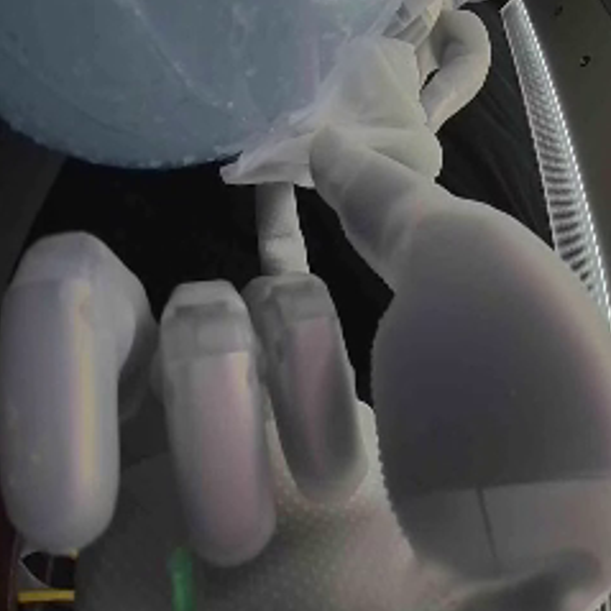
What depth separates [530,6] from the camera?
1685 mm

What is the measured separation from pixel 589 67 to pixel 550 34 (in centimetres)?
42.1

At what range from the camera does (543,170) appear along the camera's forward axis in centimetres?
150.2

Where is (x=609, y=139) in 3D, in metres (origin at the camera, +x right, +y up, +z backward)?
(1.457, 0.615, -1.152)

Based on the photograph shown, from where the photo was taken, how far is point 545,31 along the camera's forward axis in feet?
5.098

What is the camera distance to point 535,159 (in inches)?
60.72

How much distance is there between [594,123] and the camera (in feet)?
4.047

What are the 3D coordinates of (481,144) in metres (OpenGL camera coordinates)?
(0.728, 0.533, -1.242)

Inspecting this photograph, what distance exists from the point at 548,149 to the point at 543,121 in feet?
0.561

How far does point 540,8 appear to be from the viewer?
1.601 meters

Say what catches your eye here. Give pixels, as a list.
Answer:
- mask (361, 98)

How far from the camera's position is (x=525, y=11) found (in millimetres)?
1719

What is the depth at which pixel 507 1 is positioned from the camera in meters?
1.873

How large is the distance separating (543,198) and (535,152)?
0.255 metres

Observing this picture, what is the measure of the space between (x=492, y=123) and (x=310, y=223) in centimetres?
116.2
